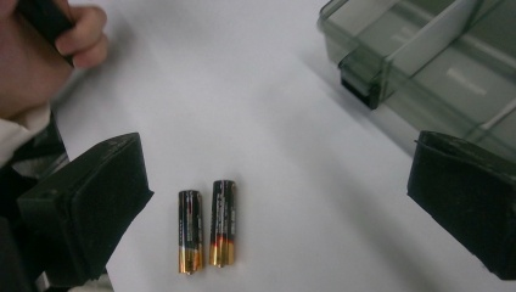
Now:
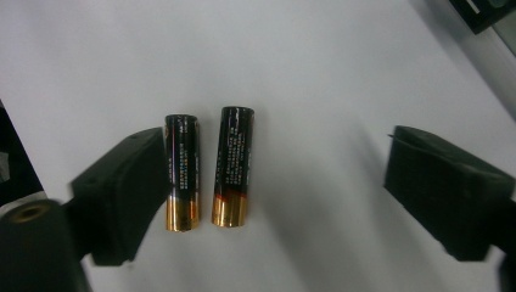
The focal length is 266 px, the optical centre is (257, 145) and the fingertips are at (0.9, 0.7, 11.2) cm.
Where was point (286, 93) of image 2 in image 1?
[257, 167]
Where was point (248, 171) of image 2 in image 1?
[233, 223]
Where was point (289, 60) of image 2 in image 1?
[256, 145]
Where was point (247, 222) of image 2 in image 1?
[237, 263]
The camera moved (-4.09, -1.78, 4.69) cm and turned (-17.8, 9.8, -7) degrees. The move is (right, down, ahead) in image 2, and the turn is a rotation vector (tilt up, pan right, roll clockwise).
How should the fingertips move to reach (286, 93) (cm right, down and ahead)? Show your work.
Match in image 1: (257, 167)
Lens distortion: small
Corrected for the turn = (257, 167) rotated by (17.8, -9.8, 7) degrees = (213, 80)
Parallax in x = 213 - 286 = -73 px
Pixels from centre = 213 - 257 = -44 px
Depth = (focal length × move right - pixels from centre × move ahead) / parallax = (266 × (-4.09) - (-44) × 4.69) / (-73) = (-1087.94 - (-206.36)) / (-73) = -881.58 / (-73) = 12.1 cm
Right of the camera = (x - centre x) × depth / focal length = (286 - 257) × 12.1 / 266 = 1.3 cm
Down from the camera = (y - centre y) × depth / focal length = (93 - 145) × 12.1 / 266 = -2.4 cm
From the fingertips = (right, down, depth) - fingertips = (1.3, -2.4, 12.1) - (0.9, 0.7, 11.2) = (0.4, -3.1, 0.9) cm
Between the fingers? no
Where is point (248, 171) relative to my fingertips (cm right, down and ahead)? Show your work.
Match in image 1: (233, 223)
Lens distortion: small
Corrected for the turn = (233, 223) rotated by (17.8, -9.8, 7) degrees = (183, 133)
Parallax in x = 183 - 248 = -65 px
Pixels from centre = 183 - 257 = -74 px
Depth = (focal length × move right - pixels from centre × move ahead) / parallax = (266 × (-4.09) - (-74) × 4.69) / (-65) = (-1087.94 - (-347.06)) / (-65) = -740.88 / (-65) = 11.4 cm
Right of the camera = (x - centre x) × depth / focal length = (248 - 257) × 11.4 / 266 = -0.4 cm
Down from the camera = (y - centre y) × depth / focal length = (171 - 145) × 11.4 / 266 = 1.1 cm
From the fingertips = (right, down, depth) - fingertips = (-0.4, 1.1, 11.4) - (0.9, 0.7, 11.2) = (-1.3, 0.4, 0.2) cm
Between the fingers? yes
